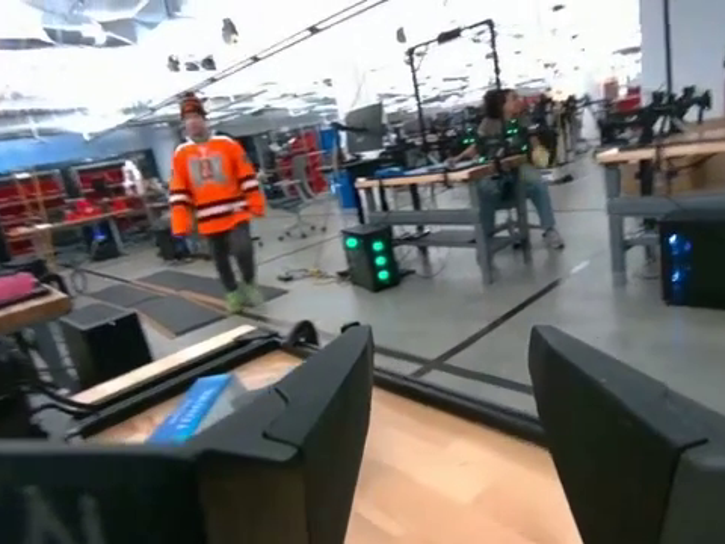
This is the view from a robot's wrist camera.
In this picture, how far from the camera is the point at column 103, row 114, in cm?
494 centimeters
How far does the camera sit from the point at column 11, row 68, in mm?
4516 millimeters
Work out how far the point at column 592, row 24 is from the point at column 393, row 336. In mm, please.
3841 millimeters
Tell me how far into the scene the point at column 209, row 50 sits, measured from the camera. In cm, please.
513 centimeters
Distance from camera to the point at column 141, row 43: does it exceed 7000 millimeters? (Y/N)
N
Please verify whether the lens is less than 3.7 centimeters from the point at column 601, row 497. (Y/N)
N
